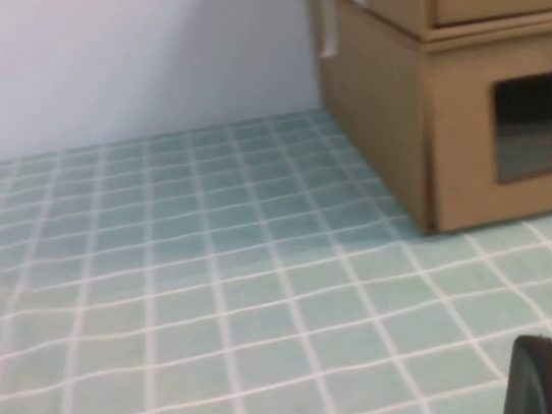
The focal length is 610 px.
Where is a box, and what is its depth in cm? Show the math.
Location: (431, 112)
Edges: (485, 36), (485, 223)
Apparent size = 223 − 36 = 187 px
True size ≈ 13.9 cm
Distance from the camera = focal length × true size ÷ apparent size = 610 × 13.9 ÷ 187 = 45.3 cm
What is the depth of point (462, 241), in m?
0.47
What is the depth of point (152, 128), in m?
0.73
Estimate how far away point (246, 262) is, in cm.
47.0
